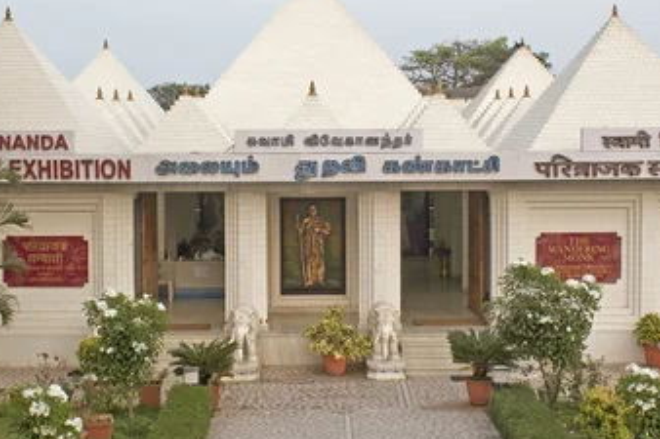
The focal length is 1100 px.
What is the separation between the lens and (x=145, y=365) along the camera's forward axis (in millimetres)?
16412

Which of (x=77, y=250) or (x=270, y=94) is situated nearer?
(x=77, y=250)

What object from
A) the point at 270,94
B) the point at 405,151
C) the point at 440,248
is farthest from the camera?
the point at 440,248

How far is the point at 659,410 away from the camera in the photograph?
39.5 feet

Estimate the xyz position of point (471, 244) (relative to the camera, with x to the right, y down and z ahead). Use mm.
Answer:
(3327, 594, 25886)

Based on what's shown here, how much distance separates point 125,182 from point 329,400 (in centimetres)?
580

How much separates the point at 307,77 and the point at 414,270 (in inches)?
311

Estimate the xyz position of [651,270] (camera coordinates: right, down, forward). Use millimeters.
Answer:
(6244, 985, 21406)

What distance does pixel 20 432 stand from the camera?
38.4 feet

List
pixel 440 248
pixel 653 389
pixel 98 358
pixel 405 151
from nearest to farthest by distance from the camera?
1. pixel 653 389
2. pixel 98 358
3. pixel 405 151
4. pixel 440 248

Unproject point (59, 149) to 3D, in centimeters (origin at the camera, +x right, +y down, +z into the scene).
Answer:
(-513, -133, 2088)

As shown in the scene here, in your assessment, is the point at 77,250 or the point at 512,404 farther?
the point at 77,250

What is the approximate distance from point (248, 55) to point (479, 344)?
11.1 m

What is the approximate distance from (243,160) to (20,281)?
16.6ft

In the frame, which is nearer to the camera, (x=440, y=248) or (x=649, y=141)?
(x=649, y=141)

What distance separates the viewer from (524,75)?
103ft

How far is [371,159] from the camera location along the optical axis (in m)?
20.5

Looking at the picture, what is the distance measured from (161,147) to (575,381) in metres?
9.23

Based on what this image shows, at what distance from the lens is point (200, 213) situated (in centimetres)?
3123

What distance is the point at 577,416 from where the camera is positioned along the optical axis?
15.3m

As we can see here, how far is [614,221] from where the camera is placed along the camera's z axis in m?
21.5

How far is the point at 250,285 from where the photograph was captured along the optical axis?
21.4 metres

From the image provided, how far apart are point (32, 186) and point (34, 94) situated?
2079mm
